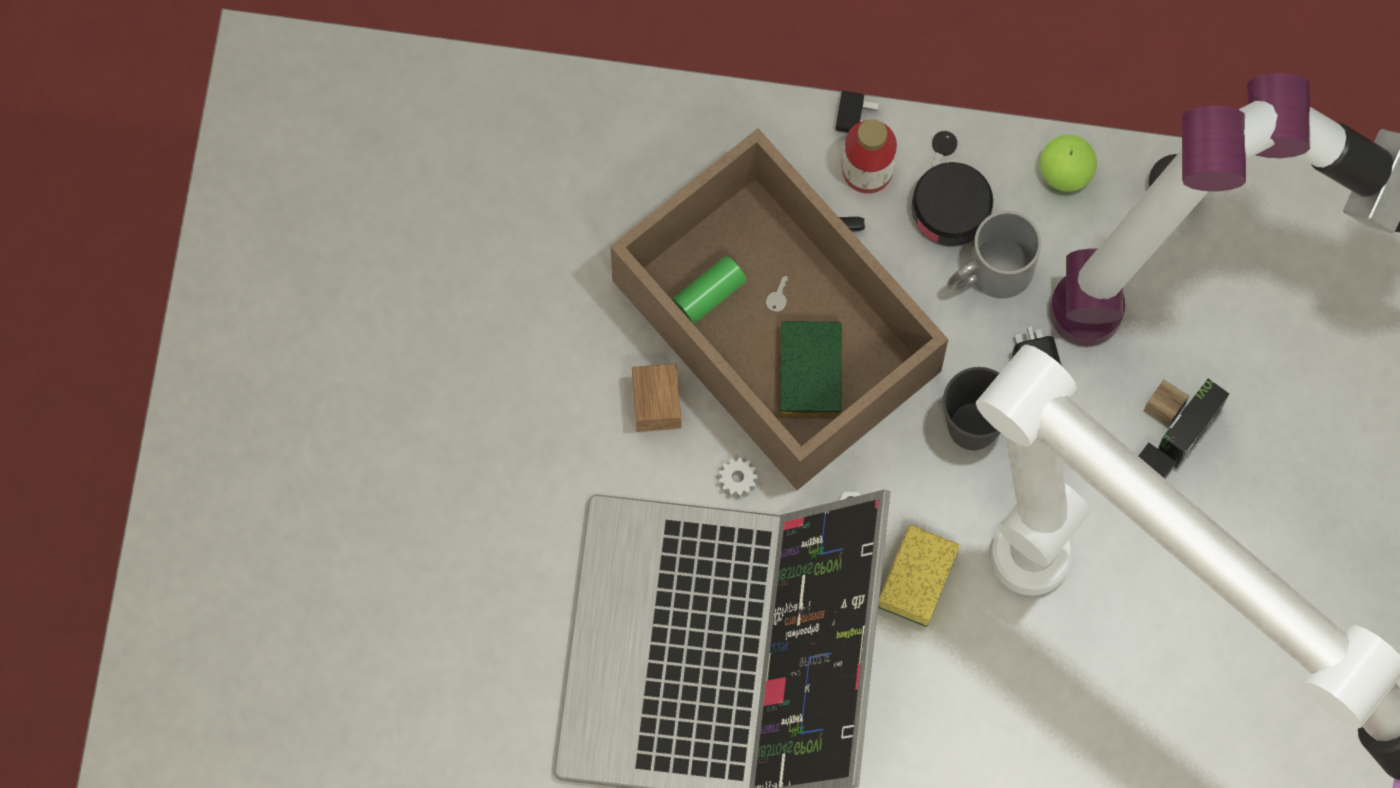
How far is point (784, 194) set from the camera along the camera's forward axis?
4.097m

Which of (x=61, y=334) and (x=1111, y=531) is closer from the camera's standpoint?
(x=1111, y=531)

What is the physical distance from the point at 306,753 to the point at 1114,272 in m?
0.957

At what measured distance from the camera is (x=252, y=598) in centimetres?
403.4

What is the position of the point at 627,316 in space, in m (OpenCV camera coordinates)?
(-0.077, -0.082, 4.118)

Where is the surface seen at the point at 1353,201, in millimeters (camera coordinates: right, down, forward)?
(627, -185, 3743)

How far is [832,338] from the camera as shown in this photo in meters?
4.082

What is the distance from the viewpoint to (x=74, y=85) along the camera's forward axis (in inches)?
198.26

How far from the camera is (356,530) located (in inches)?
159.61

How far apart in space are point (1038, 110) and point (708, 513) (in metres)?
1.178

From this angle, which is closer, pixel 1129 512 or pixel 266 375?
pixel 1129 512

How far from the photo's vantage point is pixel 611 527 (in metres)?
4.043

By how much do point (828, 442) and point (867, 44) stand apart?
1192mm

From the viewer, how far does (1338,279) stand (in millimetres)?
4131

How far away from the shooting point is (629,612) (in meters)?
4.019

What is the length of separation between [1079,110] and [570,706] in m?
1.390

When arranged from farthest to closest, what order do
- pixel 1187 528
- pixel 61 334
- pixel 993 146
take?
pixel 61 334, pixel 993 146, pixel 1187 528
